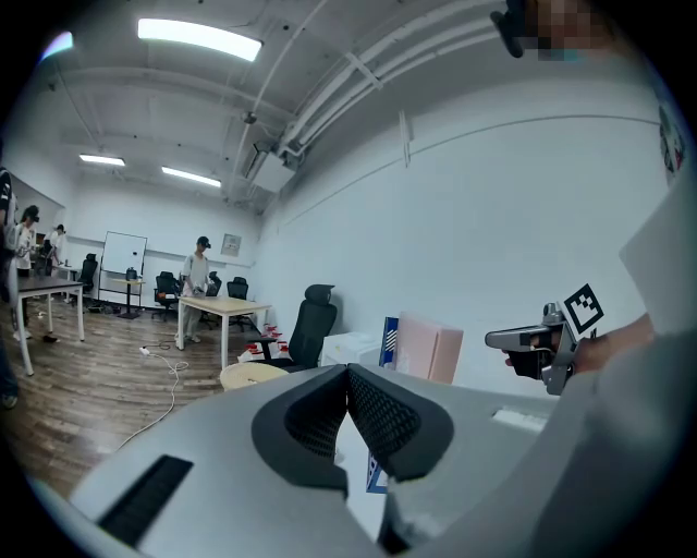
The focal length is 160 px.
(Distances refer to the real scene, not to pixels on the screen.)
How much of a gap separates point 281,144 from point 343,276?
80.48 inches

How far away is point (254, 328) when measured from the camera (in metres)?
3.45

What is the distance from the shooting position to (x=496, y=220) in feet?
2.04

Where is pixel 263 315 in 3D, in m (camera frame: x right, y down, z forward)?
(-1.740, 0.755, 3.126)

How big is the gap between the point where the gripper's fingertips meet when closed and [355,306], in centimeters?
115.9

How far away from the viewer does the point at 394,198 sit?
110.2 centimetres

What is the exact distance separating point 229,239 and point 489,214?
524.2cm

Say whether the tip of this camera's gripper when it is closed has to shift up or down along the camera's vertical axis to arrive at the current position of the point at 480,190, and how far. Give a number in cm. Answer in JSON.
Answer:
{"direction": "up", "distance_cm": 52.6}

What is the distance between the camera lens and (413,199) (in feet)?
3.24

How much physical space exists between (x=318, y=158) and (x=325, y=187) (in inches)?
33.48

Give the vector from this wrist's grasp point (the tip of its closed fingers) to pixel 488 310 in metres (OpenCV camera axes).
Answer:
(0.642, 0.091, 0.510)

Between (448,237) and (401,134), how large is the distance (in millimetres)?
975

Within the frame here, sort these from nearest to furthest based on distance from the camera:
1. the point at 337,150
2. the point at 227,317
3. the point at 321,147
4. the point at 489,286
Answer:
the point at 489,286 < the point at 227,317 < the point at 337,150 < the point at 321,147

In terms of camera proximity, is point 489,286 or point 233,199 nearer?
point 489,286

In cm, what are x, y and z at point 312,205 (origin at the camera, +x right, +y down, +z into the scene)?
(-47.9, -98.6, 207.6)

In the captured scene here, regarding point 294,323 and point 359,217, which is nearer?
point 359,217

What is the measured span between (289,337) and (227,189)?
156.20 inches

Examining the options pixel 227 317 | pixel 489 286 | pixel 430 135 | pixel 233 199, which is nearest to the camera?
pixel 489 286

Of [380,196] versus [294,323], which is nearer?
[380,196]

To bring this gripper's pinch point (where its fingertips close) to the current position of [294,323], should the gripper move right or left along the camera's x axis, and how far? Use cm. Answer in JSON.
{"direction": "left", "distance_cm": 67.9}

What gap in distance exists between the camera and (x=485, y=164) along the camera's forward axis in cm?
64.3

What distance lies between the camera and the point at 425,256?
2.945 feet

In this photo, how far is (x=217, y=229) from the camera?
12.069 ft

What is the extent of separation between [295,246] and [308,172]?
1.33m

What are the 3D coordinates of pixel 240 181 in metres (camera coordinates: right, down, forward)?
(-2.509, -2.275, 3.113)

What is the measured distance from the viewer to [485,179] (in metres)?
0.65

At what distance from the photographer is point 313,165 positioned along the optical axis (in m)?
2.36
